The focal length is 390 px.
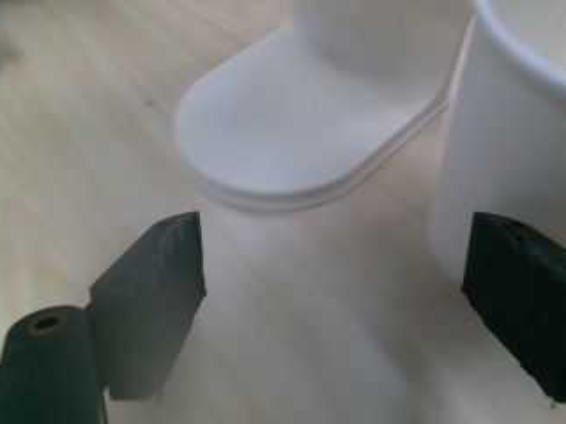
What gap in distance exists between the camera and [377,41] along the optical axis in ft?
0.633

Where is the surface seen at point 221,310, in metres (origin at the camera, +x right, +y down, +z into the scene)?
(-0.022, 0.036, 0.142)

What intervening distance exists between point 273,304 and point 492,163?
0.087 m

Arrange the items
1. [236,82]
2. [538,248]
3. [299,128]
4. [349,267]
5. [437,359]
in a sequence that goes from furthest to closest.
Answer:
[236,82]
[299,128]
[349,267]
[437,359]
[538,248]

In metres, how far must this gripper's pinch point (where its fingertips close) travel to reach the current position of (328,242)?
0.043

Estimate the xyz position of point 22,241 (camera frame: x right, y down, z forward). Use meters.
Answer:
(-0.110, 0.012, 0.167)

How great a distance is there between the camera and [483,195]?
0.294 ft

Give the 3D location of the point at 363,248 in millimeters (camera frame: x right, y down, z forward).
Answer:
(32, 14, 152)

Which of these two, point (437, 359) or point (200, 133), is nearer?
point (437, 359)

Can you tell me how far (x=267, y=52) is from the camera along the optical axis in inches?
8.61

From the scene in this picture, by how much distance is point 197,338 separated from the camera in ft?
0.449

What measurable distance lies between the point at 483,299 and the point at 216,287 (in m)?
0.094

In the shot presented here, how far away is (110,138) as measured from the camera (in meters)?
0.201

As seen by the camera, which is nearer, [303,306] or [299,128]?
[303,306]

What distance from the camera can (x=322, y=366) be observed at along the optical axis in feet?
0.420

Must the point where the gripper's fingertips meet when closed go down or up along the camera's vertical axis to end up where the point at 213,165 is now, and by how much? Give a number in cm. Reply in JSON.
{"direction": "up", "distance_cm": 2.7}

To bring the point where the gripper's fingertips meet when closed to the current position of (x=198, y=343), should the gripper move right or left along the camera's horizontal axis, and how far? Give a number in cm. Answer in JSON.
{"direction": "left", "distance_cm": 4.3}

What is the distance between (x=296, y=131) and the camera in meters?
0.182

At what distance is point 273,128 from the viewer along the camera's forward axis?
18.4 centimetres

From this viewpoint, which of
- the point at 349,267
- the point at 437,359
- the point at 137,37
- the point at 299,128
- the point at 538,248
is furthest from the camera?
the point at 137,37

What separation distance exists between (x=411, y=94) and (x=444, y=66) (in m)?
0.020

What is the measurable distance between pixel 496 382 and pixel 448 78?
0.461 feet

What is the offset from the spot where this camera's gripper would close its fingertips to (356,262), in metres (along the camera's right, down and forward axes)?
(0.015, 0.013, 0.037)

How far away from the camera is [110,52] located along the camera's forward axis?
0.822 ft

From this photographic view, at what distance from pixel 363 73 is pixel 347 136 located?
4.7 centimetres

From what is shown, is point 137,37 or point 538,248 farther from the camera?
point 137,37
